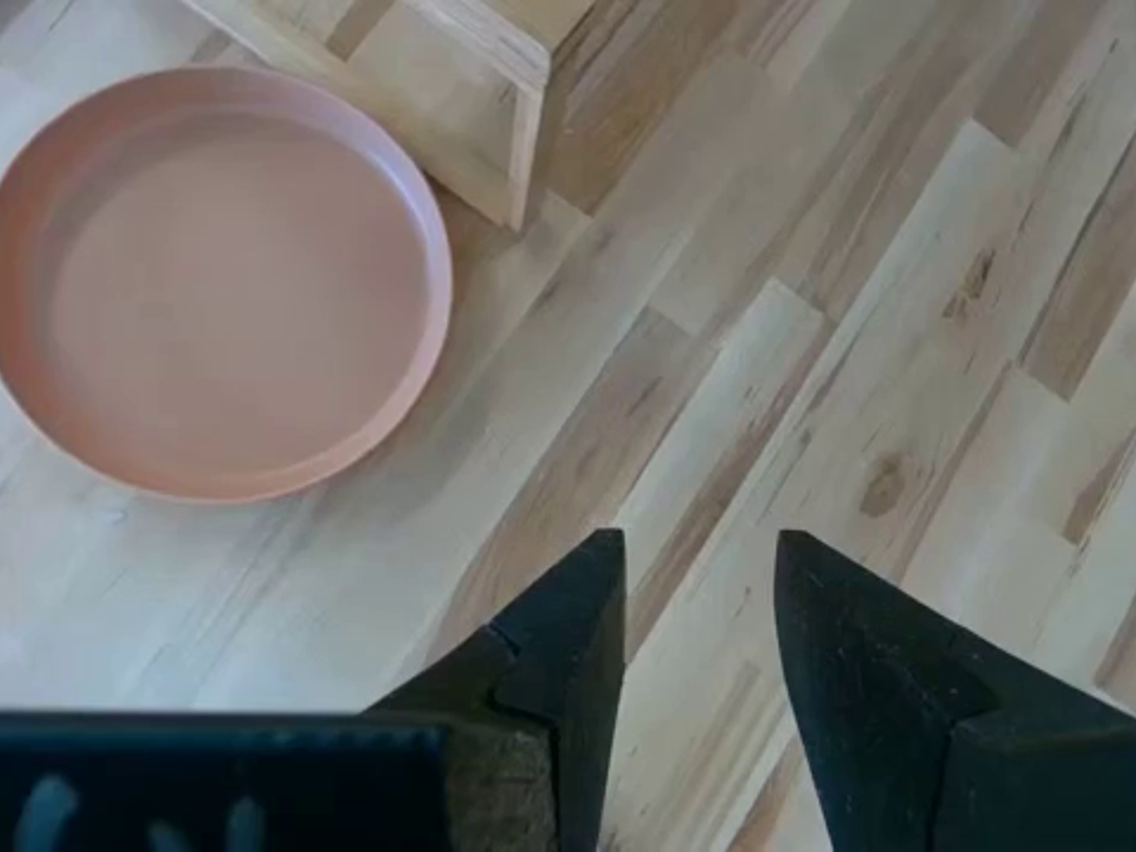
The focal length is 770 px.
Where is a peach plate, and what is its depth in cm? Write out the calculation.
Pixel: (211, 280)
Edge pixels: (214, 67), (214, 500)
Size in the image = 500 − 67 = 433 px
True size ≈ 18.5 cm
Distance = focal length × true size ÷ size in the image = 770 × 18.5 ÷ 433 = 32.9 cm
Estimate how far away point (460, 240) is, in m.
0.359
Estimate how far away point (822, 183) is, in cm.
39.7
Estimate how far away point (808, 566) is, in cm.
9.3
